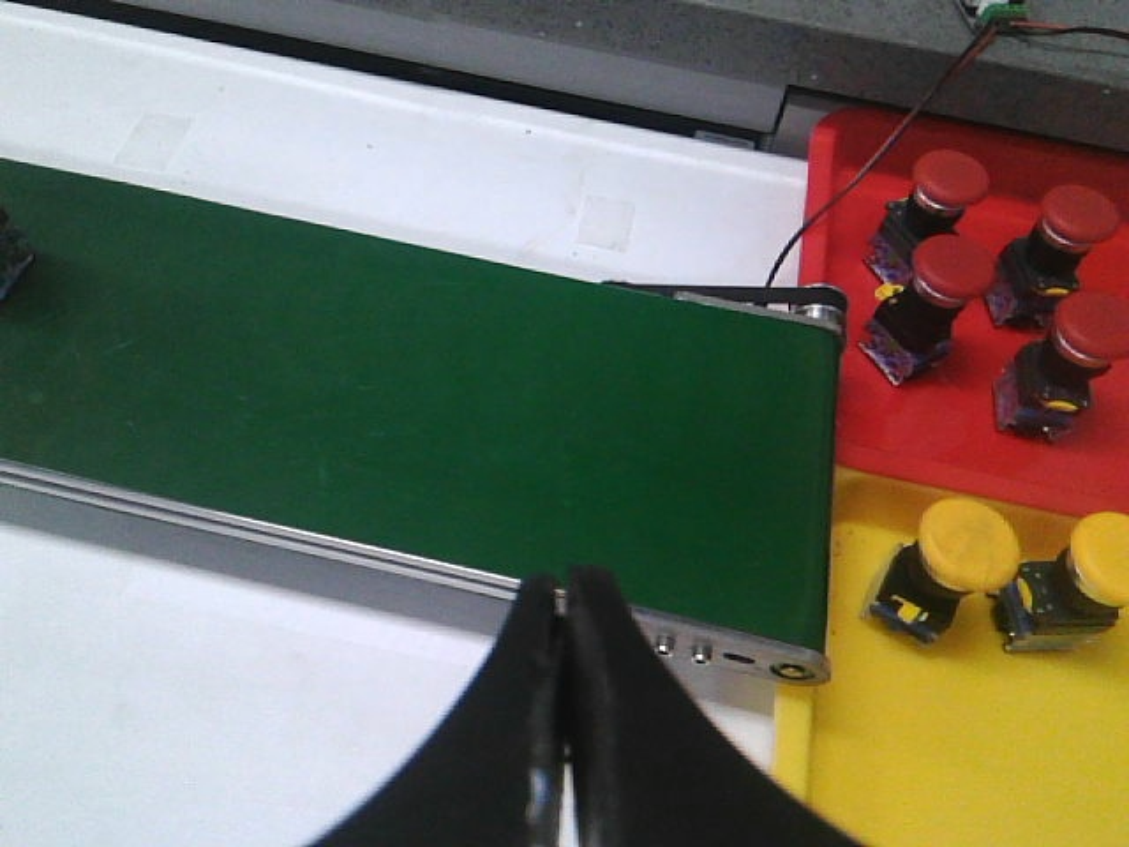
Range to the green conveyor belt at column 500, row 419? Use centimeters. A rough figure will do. ~36 centimeters
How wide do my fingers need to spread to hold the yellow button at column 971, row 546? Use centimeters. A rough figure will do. ~4 centimeters
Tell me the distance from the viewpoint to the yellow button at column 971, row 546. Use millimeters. ~329 millimeters
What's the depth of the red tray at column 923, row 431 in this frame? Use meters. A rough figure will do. ~0.45 meters
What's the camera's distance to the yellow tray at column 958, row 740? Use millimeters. ~364 millimeters
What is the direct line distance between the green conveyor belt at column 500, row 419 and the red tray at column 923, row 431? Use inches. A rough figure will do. ~9 inches
